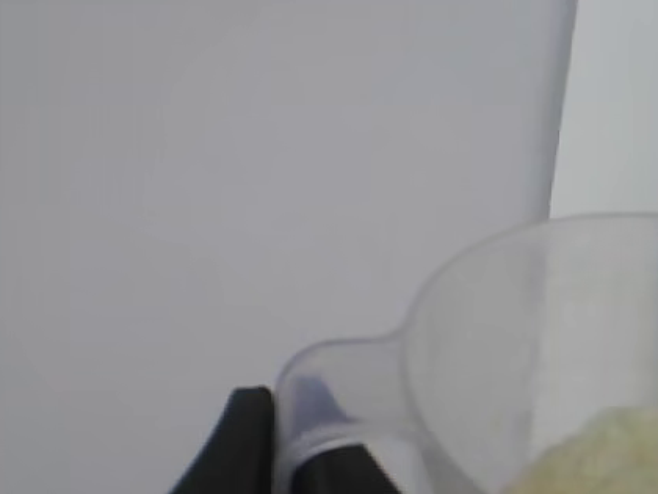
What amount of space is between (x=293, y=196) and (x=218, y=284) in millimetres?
64

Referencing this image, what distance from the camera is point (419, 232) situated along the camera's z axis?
1.528ft

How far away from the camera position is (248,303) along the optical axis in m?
0.412

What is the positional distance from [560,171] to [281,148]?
0.171m

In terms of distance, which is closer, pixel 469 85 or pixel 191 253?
pixel 191 253

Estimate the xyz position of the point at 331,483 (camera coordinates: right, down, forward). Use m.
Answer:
(0.000, 0.026, 0.090)

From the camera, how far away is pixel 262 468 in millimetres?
95

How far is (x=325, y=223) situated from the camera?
1.443ft

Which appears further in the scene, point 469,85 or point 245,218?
point 469,85

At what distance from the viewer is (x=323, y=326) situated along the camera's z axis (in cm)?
41.9

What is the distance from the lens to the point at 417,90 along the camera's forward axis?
1.651ft

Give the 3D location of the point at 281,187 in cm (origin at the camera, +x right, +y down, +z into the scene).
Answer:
(-2.6, -3.2, 43.8)

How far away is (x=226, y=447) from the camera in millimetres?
99

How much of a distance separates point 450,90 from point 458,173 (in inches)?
2.28

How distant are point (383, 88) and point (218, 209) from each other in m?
0.136

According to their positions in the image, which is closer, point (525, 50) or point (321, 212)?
point (321, 212)

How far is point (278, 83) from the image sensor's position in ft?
1.512
